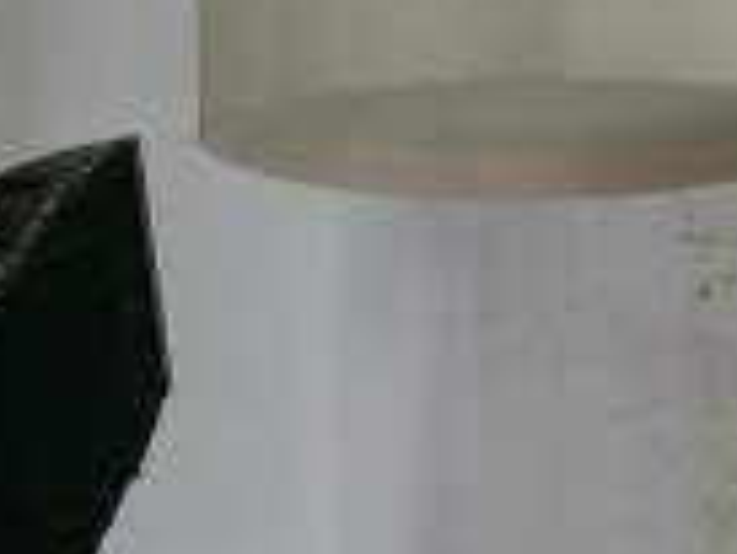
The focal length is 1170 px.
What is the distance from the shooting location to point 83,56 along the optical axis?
228mm

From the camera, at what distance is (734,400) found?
22.1 cm

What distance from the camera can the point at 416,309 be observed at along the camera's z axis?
0.22m

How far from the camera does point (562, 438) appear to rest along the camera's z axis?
8.66 inches

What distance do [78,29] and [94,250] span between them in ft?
0.47

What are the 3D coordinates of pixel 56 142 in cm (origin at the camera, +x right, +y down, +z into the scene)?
(-5.7, -2.5, 22.6)

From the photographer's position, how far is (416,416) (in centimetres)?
22.0

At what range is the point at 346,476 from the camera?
21.9cm

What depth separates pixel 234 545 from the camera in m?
0.22

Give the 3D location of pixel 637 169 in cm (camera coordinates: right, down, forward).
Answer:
(2.7, -1.1, 11.6)

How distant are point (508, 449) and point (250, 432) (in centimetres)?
4.8

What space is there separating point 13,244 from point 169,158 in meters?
0.14

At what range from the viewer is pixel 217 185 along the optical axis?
0.23m

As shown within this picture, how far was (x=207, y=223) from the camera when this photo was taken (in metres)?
0.22

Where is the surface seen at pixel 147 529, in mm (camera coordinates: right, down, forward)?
(-39, 46, 218)
